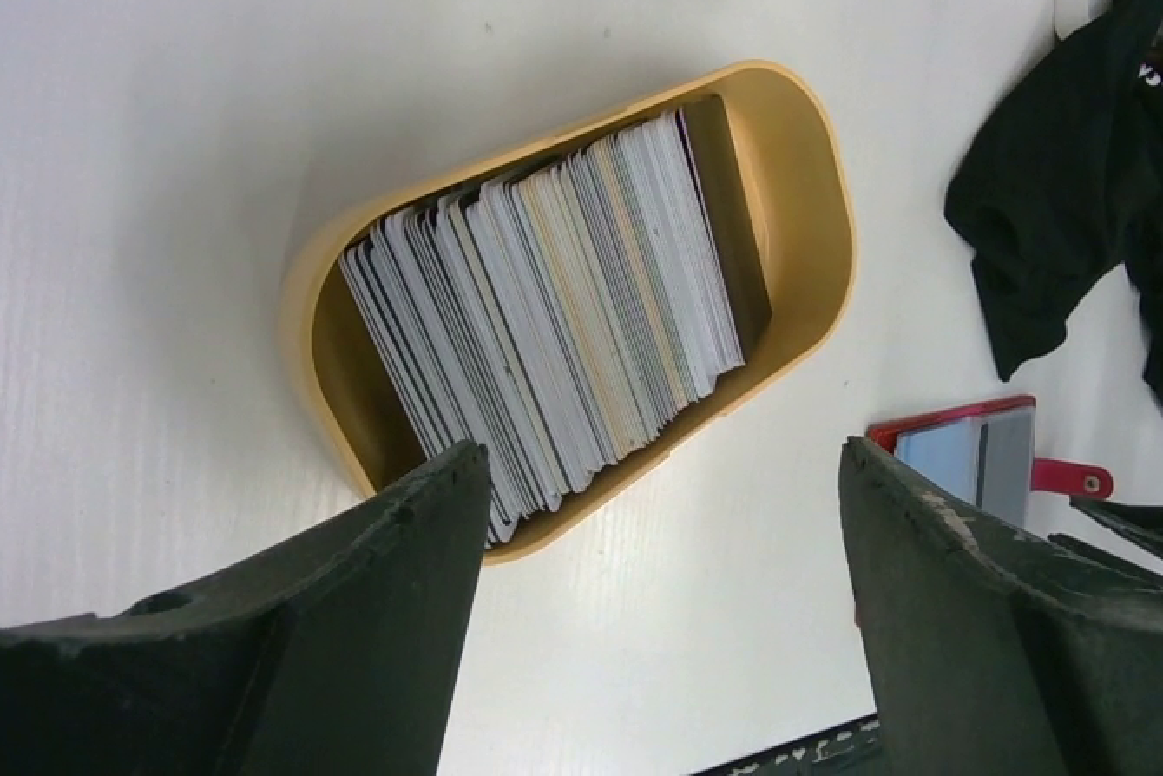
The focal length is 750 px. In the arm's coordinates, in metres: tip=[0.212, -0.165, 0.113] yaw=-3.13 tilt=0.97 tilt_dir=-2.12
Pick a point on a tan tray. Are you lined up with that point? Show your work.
Tan tray: pixel (775, 115)
Spot straight below the gripper: (510, 411)
Offset right in the picture ≈ 0.110 m
Offset up in the picture ≈ 0.093 m
Picture right, in the arm's axes = (cos(yaw), sin(yaw)) = (cos(-3.13), sin(-3.13)) = (-1.000, -0.012)
Picture up, in the arm's axes = (-sin(yaw), cos(yaw)) = (0.012, -1.000)
Move = offset right × picture right + offset up × picture up = 0.110 × (-1.000, -0.012) + 0.093 × (0.012, -1.000) = (-0.109, -0.094) m
Goal = tip + move = (0.212, -0.165) + (-0.109, -0.094) = (0.103, -0.259) m
Length of the move = √((-0.109)² + (-0.094)²) = 0.144 m
Lined up (within 0.02 m)? 0.144 ≥ 0.02, so no
